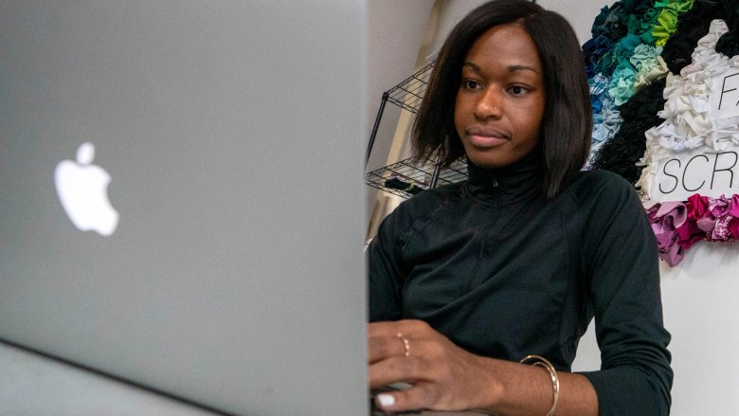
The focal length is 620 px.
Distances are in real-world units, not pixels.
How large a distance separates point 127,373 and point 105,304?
0.05 meters

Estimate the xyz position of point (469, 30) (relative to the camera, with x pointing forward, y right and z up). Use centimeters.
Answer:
(94, 15, 27)

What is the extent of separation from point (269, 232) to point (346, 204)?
0.05 m

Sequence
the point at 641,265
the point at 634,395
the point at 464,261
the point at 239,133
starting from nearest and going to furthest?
the point at 239,133 → the point at 634,395 → the point at 641,265 → the point at 464,261

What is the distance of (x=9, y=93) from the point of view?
39 centimetres

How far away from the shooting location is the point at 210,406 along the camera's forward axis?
365 mm

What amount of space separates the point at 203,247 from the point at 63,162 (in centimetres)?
11

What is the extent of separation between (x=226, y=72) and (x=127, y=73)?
0.22 ft

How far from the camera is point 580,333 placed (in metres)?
0.84

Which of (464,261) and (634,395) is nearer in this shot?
(634,395)

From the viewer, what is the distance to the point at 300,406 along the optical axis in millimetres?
329

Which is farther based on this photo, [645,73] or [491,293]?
[645,73]

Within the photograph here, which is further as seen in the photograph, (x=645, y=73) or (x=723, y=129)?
(x=645, y=73)

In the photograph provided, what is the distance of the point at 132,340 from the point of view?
0.37m

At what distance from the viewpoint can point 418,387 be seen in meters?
0.44

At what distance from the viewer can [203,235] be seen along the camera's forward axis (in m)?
0.34

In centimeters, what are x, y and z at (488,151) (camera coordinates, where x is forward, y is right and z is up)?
(90, 17, 8)

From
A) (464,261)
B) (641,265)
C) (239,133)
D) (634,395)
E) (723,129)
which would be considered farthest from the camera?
(723,129)

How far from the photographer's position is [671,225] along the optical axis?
54.1 inches

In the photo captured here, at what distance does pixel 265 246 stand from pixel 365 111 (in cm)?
9

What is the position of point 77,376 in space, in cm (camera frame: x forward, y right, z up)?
(39, -18, -11)

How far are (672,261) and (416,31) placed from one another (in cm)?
151

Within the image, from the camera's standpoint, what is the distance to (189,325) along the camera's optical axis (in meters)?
0.35
